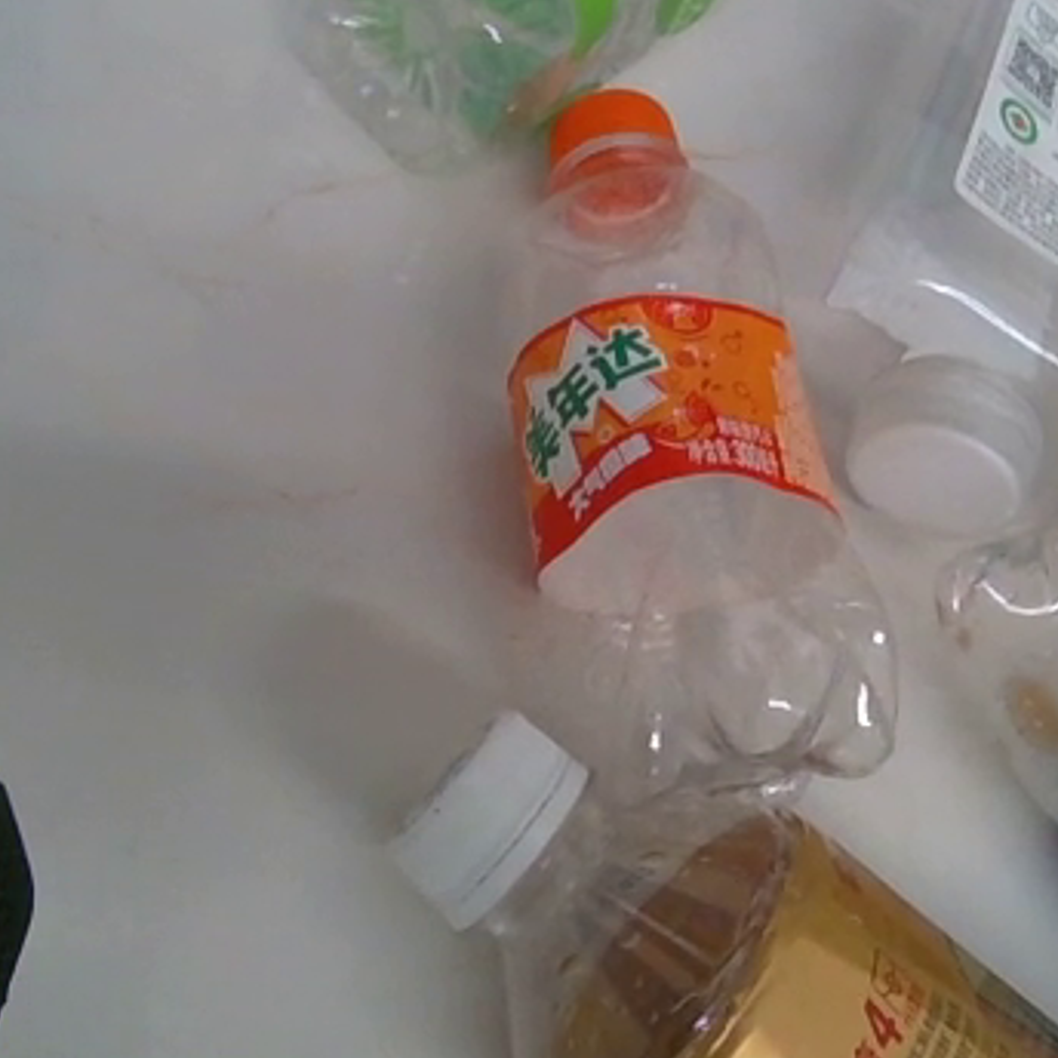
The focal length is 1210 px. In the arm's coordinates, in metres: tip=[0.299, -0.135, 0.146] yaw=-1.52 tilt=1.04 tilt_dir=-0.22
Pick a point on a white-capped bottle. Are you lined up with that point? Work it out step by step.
White-capped bottle: pixel (739, 982)
Going straight down, the gripper lands at: (296, 974)
Gap right in the image: about 0.049 m
Gap up in the image: about -0.004 m
Image right, in the arm's axes = (cos(yaw), sin(yaw)) = (cos(-1.52), sin(-1.52)) = (0.051, -0.999)
Image up, in the arm's axes = (-sin(yaw), cos(yaw)) = (0.999, 0.051)
Move = gap right * image right + gap up * image up = 0.049 * (0.051, -0.999) + (-0.004) * (0.999, 0.051) = (-0.001, -0.049) m
Target = tip + move = (0.299, -0.135) + (-0.001, -0.049) = (0.298, -0.184) m
Length of the move = sqrt((-0.001)^2 + (-0.049)^2) = 0.049 m
Lined up (within 0.02 m)? 0.049 >= 0.02, so no
